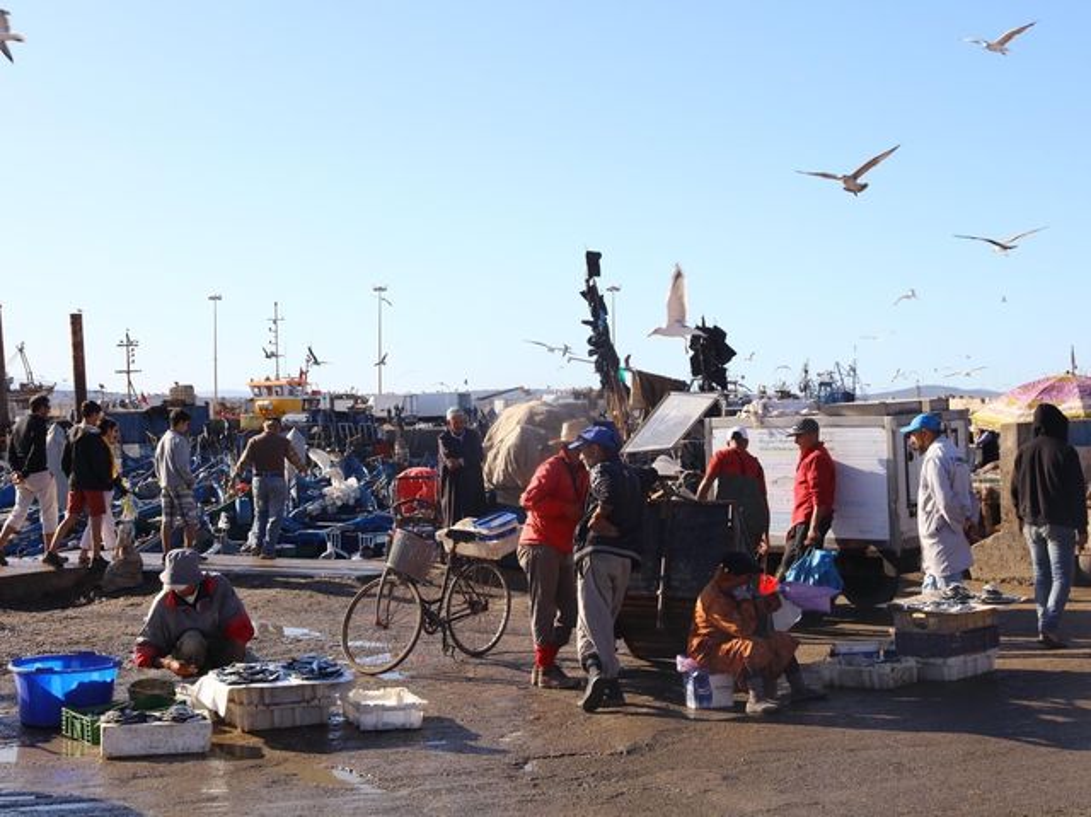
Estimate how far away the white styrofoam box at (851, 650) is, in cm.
978.9
